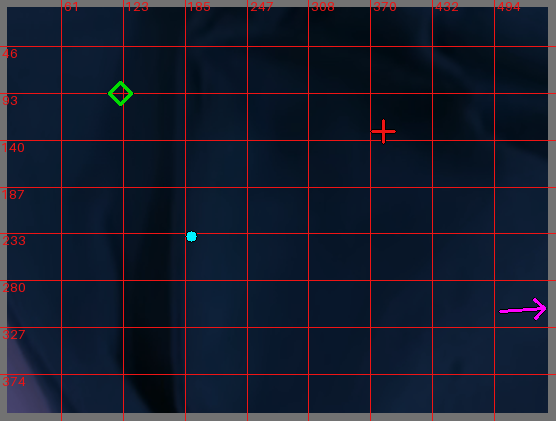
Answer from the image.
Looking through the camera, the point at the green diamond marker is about 22.0 centimetres away.
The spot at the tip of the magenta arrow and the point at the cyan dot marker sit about 9.1 centimetres from each other.
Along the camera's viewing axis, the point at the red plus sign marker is 23.5 centimetres out.
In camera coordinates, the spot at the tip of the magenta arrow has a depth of 24.4 centimetres.
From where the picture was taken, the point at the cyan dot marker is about 20.9 centimetres away.
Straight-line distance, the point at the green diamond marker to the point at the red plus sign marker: 6.4 centimetres.
